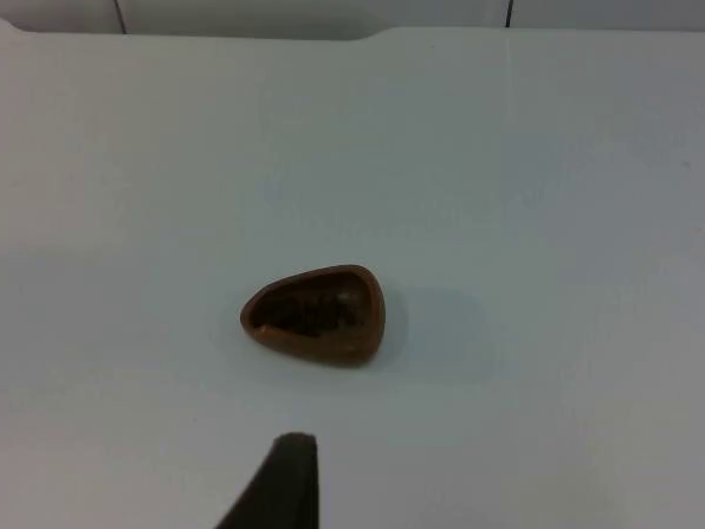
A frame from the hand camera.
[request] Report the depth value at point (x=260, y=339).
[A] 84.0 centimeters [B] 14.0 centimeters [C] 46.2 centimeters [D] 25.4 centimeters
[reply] [C]
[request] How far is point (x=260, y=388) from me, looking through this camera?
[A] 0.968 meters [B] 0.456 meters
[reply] [B]
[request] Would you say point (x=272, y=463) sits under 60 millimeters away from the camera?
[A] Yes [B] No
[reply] [B]
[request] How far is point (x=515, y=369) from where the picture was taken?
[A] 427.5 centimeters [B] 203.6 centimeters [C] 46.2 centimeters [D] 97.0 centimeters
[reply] [C]
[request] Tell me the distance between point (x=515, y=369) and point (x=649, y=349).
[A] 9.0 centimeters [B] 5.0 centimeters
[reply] [A]
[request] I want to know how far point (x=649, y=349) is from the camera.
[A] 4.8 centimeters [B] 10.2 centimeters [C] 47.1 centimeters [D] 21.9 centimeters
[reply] [C]
